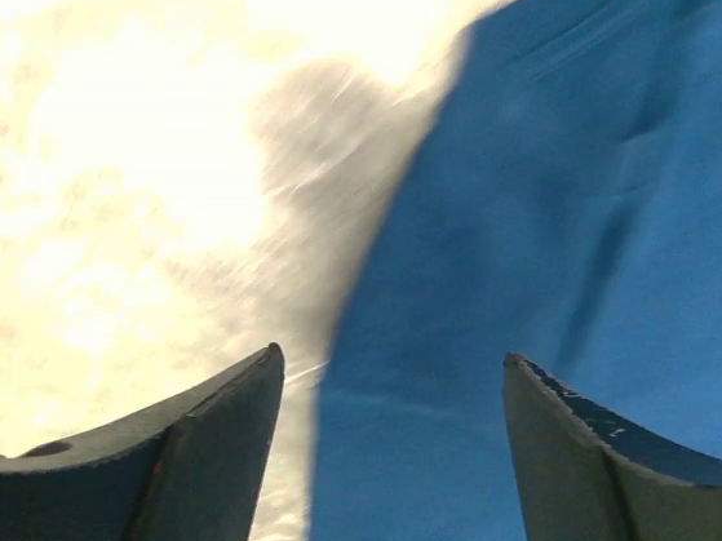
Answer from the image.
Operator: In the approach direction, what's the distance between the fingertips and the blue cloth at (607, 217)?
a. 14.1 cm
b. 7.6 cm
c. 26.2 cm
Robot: b
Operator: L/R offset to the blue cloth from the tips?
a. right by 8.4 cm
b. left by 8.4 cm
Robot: a
